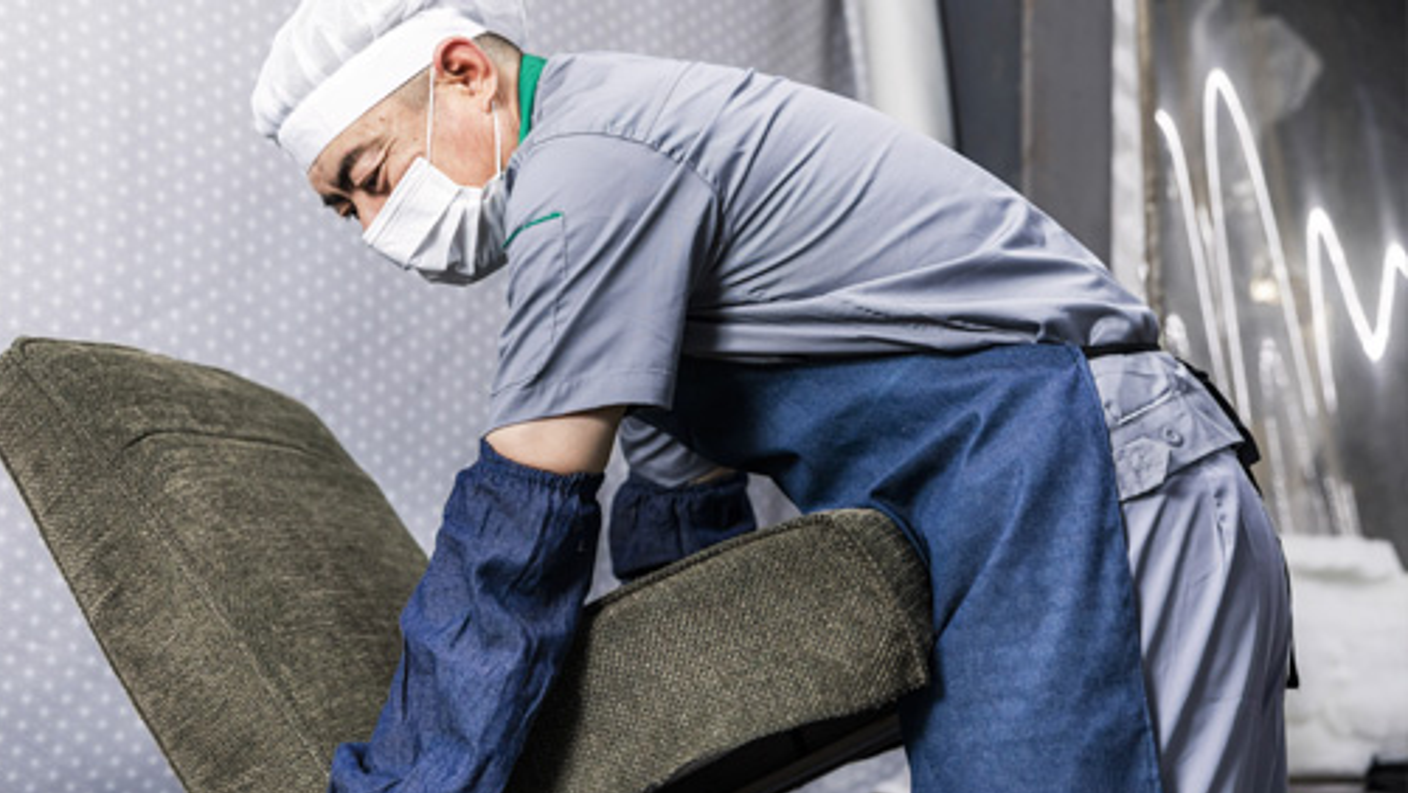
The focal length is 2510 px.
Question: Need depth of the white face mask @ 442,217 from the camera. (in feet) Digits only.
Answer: 6.9

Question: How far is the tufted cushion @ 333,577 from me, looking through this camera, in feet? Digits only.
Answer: 7.5

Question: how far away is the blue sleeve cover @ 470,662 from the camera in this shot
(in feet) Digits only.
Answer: 6.4

